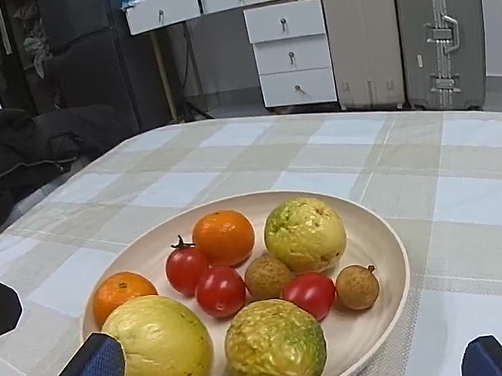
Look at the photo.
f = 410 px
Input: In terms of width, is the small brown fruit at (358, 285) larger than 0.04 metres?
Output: no
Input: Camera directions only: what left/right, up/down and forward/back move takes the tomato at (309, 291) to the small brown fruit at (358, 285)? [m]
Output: 0.027 right, then 0.004 up, then 0.003 back
